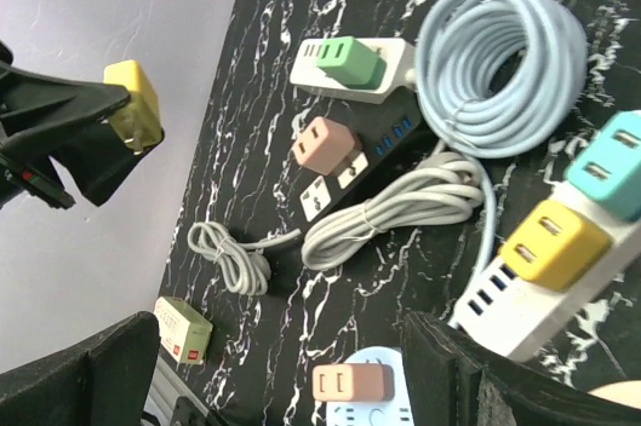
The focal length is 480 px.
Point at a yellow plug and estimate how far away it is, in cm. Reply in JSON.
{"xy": [136, 122], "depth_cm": 31.5}
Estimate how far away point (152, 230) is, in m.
0.767
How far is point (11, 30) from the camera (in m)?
0.595
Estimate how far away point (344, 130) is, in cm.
40.2
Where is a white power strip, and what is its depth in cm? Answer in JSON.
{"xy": [507, 314], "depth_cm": 29.0}
